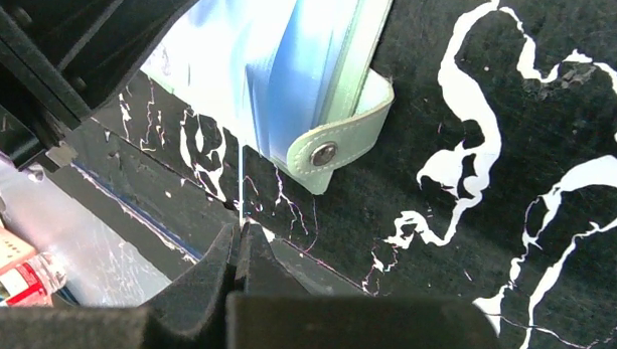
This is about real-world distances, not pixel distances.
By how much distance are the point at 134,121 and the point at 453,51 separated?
217 millimetres

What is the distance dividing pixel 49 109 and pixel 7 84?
0.044ft

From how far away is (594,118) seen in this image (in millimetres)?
123

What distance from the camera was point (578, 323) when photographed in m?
0.151

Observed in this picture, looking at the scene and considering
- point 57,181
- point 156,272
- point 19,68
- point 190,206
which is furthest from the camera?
point 57,181

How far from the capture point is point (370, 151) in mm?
173

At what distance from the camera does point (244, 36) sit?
0.174 meters

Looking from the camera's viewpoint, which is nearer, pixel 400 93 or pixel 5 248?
pixel 400 93

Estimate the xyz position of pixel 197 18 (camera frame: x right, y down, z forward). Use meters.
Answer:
(-0.050, -0.070, 0.192)

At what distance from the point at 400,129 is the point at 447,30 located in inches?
1.48

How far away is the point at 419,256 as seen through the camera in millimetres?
181

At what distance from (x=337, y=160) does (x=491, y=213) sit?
5.4 cm

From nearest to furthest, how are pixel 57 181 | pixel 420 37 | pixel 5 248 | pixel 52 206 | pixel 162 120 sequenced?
pixel 420 37 < pixel 162 120 < pixel 57 181 < pixel 52 206 < pixel 5 248

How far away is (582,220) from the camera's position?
13.6 centimetres

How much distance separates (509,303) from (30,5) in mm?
186

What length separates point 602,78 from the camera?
0.118 m

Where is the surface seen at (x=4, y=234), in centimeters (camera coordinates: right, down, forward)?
(-55.7, 11.1, 74.1)

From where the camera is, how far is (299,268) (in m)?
0.236

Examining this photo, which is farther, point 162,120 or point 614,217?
point 162,120

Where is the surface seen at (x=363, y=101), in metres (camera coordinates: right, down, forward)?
(0.020, -0.027, 0.161)

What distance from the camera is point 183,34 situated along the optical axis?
0.203 metres

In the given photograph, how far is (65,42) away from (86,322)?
0.419 feet

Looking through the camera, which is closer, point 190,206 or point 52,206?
point 190,206
